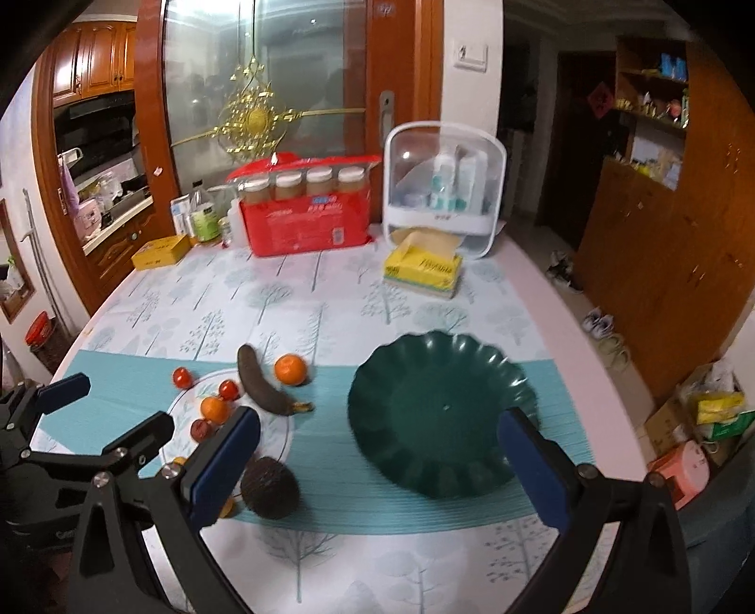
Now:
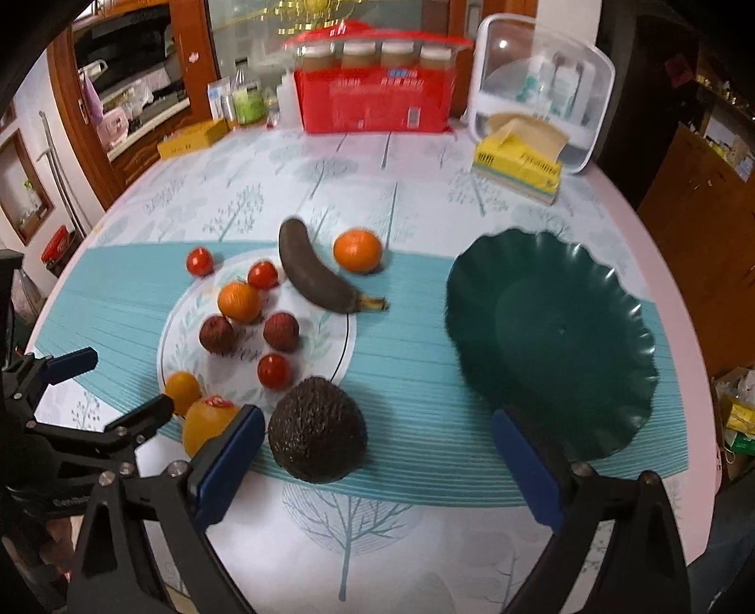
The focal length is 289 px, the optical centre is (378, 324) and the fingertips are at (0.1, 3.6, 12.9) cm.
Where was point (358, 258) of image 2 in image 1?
[290, 377]
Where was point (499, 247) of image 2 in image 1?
[394, 352]
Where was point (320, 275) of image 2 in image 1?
[266, 390]
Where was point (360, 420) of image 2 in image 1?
[298, 482]
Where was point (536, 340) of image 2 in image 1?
[422, 418]
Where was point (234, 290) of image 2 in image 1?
[210, 402]
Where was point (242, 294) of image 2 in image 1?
[216, 405]
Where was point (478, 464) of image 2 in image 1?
[383, 506]
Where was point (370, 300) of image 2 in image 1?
[300, 405]
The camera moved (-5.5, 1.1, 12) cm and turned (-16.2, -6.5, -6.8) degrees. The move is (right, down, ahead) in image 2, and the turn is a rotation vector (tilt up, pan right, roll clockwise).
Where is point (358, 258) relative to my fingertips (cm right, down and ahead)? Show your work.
Match in image 1: (290, 377)
Lens distortion: too large to triangulate
Estimated depth ~ 25.3 cm
Right of the camera ~ -1.8 cm
Down from the camera ~ -6.0 cm
From the fingertips = (right, down, depth) - fingertips = (-1.8, -6.0, 25.3) - (0.1, 3.6, 12.9) = (-1.9, -9.6, 12.4) cm
Between the fingers? no
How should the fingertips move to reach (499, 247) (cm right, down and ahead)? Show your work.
Match in image 1: (394, 352)
Lens distortion: too large to triangulate
Estimated depth ~ 27.1 cm
Right of the camera ~ 12.3 cm
Down from the camera ~ -7.9 cm
From the fingertips = (right, down, depth) - fingertips = (12.3, -7.9, 27.1) - (0.1, 3.6, 12.9) = (12.2, -11.5, 14.2) cm
Between the fingers? no
